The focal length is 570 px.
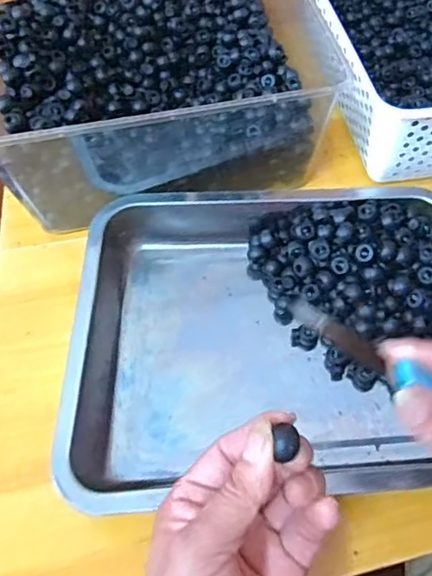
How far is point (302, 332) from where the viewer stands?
18.54 inches

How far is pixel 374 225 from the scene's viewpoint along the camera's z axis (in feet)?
1.571

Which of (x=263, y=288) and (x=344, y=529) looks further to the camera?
(x=263, y=288)

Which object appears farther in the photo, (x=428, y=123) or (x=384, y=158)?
(x=384, y=158)

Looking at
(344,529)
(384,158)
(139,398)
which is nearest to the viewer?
(344,529)

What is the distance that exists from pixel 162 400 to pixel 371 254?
196 mm

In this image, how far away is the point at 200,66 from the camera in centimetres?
58.8

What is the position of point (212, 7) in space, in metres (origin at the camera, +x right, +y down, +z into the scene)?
(-0.005, -0.301, 0.578)

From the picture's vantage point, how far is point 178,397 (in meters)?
0.457

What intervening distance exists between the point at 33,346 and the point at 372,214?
29.4 centimetres

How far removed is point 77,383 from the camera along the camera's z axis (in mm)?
419

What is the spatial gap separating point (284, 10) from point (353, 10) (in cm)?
8.7

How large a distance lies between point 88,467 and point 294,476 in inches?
6.81

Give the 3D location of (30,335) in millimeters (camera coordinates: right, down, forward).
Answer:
(-144, 34, 490)

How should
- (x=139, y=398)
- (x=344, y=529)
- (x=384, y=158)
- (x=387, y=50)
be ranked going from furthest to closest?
(x=387, y=50) → (x=384, y=158) → (x=139, y=398) → (x=344, y=529)

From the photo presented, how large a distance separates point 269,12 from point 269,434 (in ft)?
1.715

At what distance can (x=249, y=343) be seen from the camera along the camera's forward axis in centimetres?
46.6

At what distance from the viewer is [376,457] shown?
1.405 ft

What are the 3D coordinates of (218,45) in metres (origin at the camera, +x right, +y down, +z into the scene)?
(0.001, -0.257, 0.578)

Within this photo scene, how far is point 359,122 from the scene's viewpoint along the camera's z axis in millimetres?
519

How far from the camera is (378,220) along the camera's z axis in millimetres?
474

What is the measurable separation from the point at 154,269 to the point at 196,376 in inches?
4.29
